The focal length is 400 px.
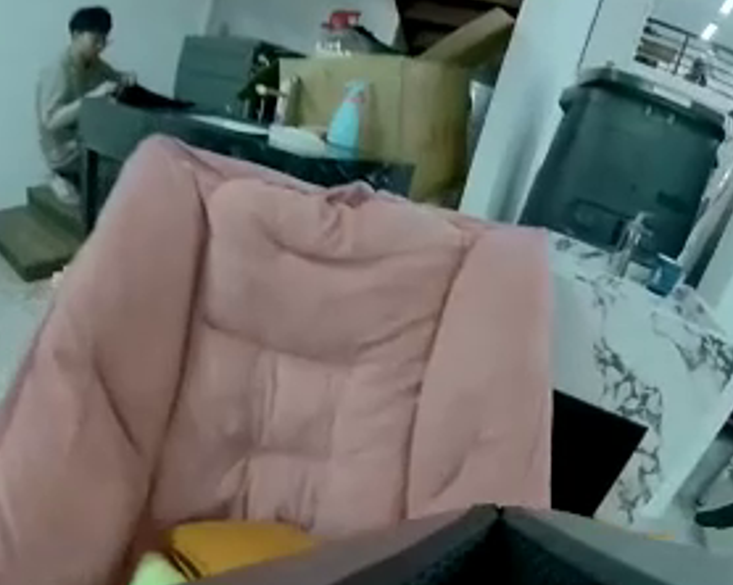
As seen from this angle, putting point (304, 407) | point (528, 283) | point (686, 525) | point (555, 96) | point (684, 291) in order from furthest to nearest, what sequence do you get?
1. point (555, 96)
2. point (686, 525)
3. point (684, 291)
4. point (304, 407)
5. point (528, 283)

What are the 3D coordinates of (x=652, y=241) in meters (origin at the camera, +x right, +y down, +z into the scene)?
(0.902, -0.183, 1.057)

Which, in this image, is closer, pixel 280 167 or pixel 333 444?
pixel 333 444

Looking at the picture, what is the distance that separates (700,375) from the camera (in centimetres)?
50.2

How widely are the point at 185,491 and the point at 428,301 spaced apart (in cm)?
42.0

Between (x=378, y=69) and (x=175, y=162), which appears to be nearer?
(x=175, y=162)

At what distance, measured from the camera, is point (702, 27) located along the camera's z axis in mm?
3059

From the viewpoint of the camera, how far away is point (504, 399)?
0.436 m

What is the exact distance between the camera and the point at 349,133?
1136 mm

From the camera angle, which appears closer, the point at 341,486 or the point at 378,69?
the point at 341,486

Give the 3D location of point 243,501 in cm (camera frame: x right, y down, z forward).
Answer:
(-17.9, 28.0, 52.1)

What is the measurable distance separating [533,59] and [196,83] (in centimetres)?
142.5

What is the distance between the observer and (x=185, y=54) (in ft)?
5.713

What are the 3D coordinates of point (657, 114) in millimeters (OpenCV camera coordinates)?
(847, -574, 948)

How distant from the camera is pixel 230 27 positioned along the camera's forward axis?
10.083 ft

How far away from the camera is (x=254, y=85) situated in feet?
4.560

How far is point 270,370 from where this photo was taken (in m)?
0.574

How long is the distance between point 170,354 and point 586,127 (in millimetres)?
1238

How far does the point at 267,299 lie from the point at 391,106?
2.653ft

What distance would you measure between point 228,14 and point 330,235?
3.455 m

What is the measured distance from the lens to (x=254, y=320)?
56.6cm

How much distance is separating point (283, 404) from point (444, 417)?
0.749 feet

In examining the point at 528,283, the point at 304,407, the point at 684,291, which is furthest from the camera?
the point at 684,291
